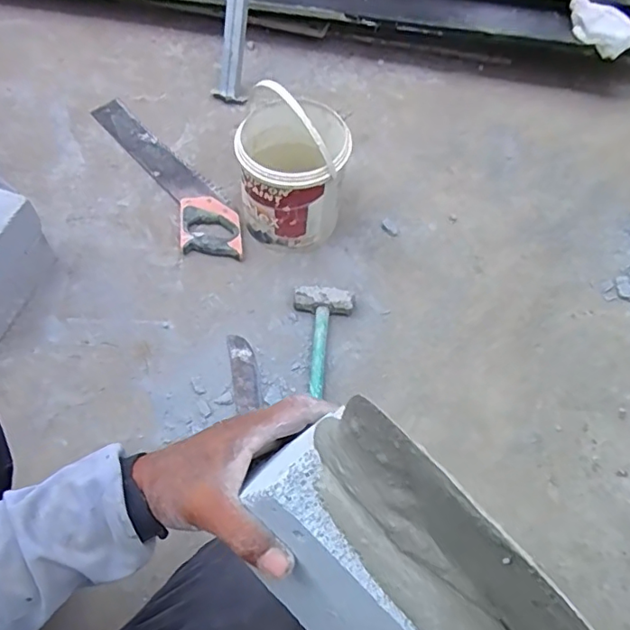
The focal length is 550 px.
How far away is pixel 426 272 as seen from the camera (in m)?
1.043

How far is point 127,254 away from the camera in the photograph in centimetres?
102.8

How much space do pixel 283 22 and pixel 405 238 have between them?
623mm

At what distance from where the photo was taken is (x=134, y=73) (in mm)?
1348

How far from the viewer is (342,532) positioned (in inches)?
10.49

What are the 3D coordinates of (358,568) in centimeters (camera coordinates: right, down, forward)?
(2.0, 12.3, 26.2)

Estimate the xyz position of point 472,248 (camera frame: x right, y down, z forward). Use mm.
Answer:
(283, -116, 1073)

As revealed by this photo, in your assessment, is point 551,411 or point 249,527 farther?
point 551,411

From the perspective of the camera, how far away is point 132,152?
1.152 m

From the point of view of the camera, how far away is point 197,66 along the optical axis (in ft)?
4.411

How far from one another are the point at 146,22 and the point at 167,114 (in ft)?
0.930

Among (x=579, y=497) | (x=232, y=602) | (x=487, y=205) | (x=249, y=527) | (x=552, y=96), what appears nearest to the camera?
(x=249, y=527)

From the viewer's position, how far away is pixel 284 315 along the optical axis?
3.132ft

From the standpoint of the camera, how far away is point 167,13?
134.4 centimetres

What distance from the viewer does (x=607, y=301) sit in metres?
1.027

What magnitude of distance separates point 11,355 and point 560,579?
91.9 cm

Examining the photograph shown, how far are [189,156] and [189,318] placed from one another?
0.394 m

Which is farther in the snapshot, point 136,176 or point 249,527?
point 136,176

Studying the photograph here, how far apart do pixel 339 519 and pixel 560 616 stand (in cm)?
9.9

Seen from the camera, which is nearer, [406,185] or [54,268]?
[54,268]

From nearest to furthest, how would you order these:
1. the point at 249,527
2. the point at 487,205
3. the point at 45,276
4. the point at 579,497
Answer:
the point at 249,527 → the point at 579,497 → the point at 45,276 → the point at 487,205

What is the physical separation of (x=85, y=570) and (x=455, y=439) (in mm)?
655

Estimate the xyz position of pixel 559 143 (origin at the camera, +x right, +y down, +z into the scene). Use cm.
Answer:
(48.0, -33.7, 121.0)
